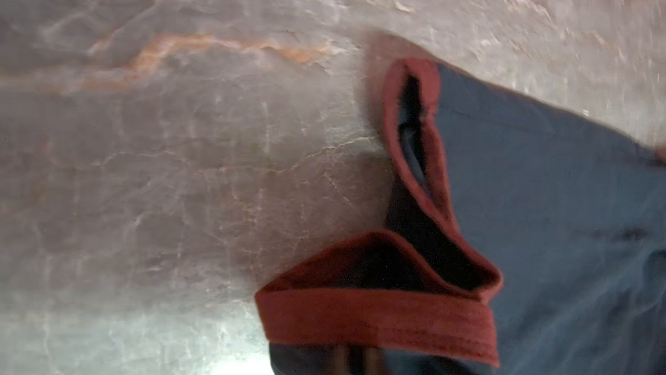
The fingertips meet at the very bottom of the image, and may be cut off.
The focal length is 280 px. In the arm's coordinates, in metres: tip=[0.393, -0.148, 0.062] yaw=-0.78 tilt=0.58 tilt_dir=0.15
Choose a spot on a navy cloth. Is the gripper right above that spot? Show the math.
Navy cloth: at (614, 237)
Going straight down, the gripper lands at: (317, 306)
Offset right in the picture: about 0.238 m
Offset up in the picture: about 0.024 m
Picture right, in the arm's axes = (cos(yaw), sin(yaw)) = (cos(-0.78), sin(-0.78)) = (0.711, -0.703)
Picture up, in the arm's axes = (-sin(yaw), cos(yaw)) = (0.703, 0.711)
Move = offset right * picture right + offset up * picture up = 0.238 * (0.711, -0.703) + 0.024 * (0.703, 0.711) = (0.186, -0.150) m
Goal = tip + move = (0.393, -0.148) + (0.186, -0.150) = (0.579, -0.298) m
Length of the move = sqrt(0.186^2 + (-0.150)^2) = 0.239 m
Lined up (within 0.02 m)? 0.239 >= 0.02, so no
